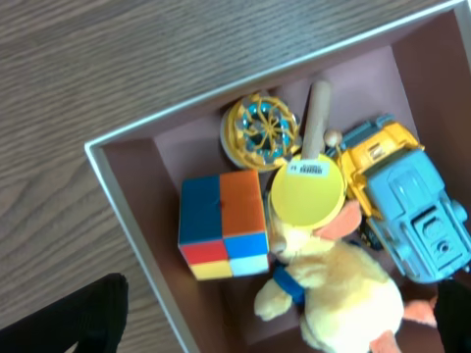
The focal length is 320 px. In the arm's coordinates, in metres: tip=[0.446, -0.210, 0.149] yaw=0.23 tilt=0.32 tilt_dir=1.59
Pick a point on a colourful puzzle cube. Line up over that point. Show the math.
Colourful puzzle cube: at (222, 236)
Spot straight below the gripper: (269, 205)
Error right in the image: about -0.027 m
Error up in the image: about -0.011 m
Image right, in the arm's axes = (cos(yaw), sin(yaw)) = (cos(0.23), sin(0.23)) = (0.974, 0.228)
Image up, in the arm's axes = (-sin(yaw), cos(yaw)) = (-0.228, 0.974)
Move = error right * image right + error up * image up = -0.027 * (0.974, 0.228) + (-0.011) * (-0.228, 0.974) = (-0.024, -0.017) m
New position = tip + move = (0.446, -0.210) + (-0.024, -0.017) = (0.422, -0.227) m
Distance to move = sqrt((-0.024)^2 + (-0.017)^2) = 0.029 m
Already lined up (within 0.02 m)? 0.029 >= 0.02, so no
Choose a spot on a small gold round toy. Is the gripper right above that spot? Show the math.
Small gold round toy: at (259, 122)
Spot straight below the gripper: (269, 205)
Error right in the image: about -0.007 m
Error up in the image: about 0.052 m
Image right, in the arm's axes = (cos(yaw), sin(yaw)) = (cos(0.23), sin(0.23)) = (0.974, 0.228)
Image up, in the arm's axes = (-sin(yaw), cos(yaw)) = (-0.228, 0.974)
Move = error right * image right + error up * image up = -0.007 * (0.974, 0.228) + 0.052 * (-0.228, 0.974) = (-0.019, 0.049) m
New position = tip + move = (0.446, -0.210) + (-0.019, 0.049) = (0.427, -0.161) m
Distance to move = sqrt((-0.019)^2 + 0.049^2) = 0.053 m
Lined up (within 0.02 m)? 0.053 >= 0.02, so no
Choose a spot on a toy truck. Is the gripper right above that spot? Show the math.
Toy truck: at (412, 226)
Spot straight below the gripper: (269, 205)
Error right in the image: about 0.081 m
Error up in the image: about -0.007 m
Image right, in the arm's axes = (cos(yaw), sin(yaw)) = (cos(0.23), sin(0.23)) = (0.974, 0.228)
Image up, in the arm's axes = (-sin(yaw), cos(yaw)) = (-0.228, 0.974)
Move = error right * image right + error up * image up = 0.081 * (0.974, 0.228) + (-0.007) * (-0.228, 0.974) = (0.080, 0.012) m
New position = tip + move = (0.446, -0.210) + (0.080, 0.012) = (0.526, -0.198) m
Distance to move = sqrt(0.080^2 + 0.012^2) = 0.081 m
Lined up (within 0.02 m)? 0.081 >= 0.02, so no
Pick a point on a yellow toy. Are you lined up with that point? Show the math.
Yellow toy: at (355, 312)
Spot straight below the gripper: (269, 205)
Error right in the image: about 0.050 m
Error up in the image: about -0.058 m
Image right, in the arm's axes = (cos(yaw), sin(yaw)) = (cos(0.23), sin(0.23)) = (0.974, 0.228)
Image up, in the arm's axes = (-sin(yaw), cos(yaw)) = (-0.228, 0.974)
Move = error right * image right + error up * image up = 0.050 * (0.974, 0.228) + (-0.058) * (-0.228, 0.974) = (0.062, -0.045) m
New position = tip + move = (0.446, -0.210) + (0.062, -0.045) = (0.508, -0.255) m
Distance to move = sqrt(0.062^2 + (-0.045)^2) = 0.077 m
Lined up (within 0.02 m)? 0.077 >= 0.02, so no
